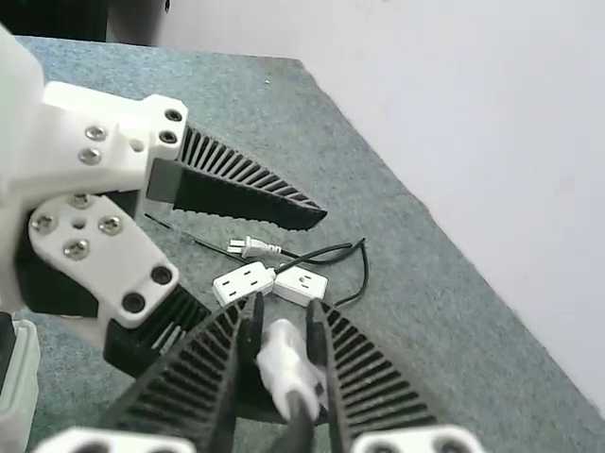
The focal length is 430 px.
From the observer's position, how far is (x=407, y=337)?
0.401 m

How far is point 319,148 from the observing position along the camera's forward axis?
0.535m

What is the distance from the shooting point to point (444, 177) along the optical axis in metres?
0.564

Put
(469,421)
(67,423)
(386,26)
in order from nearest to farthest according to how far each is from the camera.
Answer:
(67,423) → (469,421) → (386,26)

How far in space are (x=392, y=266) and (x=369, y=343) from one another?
0.358 metres

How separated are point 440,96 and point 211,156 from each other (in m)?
0.456

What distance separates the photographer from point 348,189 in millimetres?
507

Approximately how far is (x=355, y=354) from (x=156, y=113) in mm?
105

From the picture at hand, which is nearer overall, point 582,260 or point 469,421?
point 469,421

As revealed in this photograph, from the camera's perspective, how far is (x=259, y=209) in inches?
6.90

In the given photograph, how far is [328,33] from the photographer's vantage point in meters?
0.674

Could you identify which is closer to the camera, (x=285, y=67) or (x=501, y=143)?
(x=501, y=143)

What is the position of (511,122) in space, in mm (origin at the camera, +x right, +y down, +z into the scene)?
(223, -117, 478)

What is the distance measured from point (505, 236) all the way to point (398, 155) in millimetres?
186

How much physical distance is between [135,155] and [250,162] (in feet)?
0.146

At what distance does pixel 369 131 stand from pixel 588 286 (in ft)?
1.154

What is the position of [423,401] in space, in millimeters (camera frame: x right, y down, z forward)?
(22, 35, 85)

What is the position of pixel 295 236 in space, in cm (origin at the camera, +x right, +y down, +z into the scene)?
(-1.6, 0.9, 42.5)

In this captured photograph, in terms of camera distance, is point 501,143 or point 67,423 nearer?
point 67,423

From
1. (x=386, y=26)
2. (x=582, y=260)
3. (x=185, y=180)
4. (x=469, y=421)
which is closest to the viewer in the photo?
(x=185, y=180)

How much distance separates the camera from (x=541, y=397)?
1.364 ft

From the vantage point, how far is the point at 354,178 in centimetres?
52.4

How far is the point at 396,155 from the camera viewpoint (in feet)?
2.027
